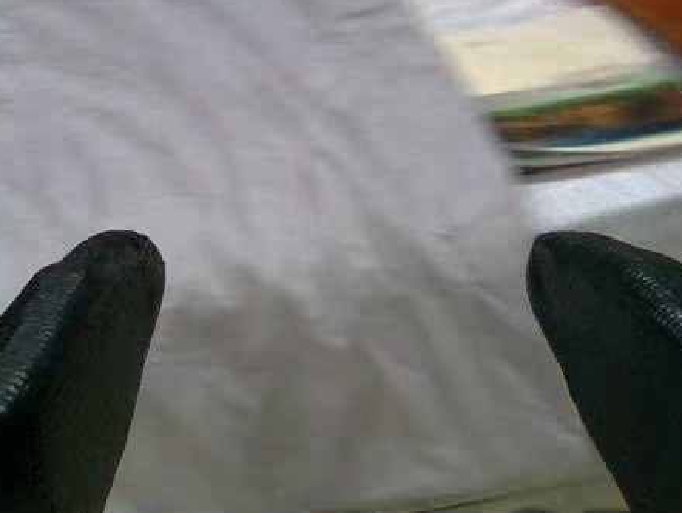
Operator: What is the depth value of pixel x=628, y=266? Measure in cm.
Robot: 8.1 cm or so.
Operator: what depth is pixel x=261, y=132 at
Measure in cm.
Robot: 62.6 cm from the camera.
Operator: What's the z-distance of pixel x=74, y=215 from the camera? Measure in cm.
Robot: Roughly 57.2 cm from the viewpoint.
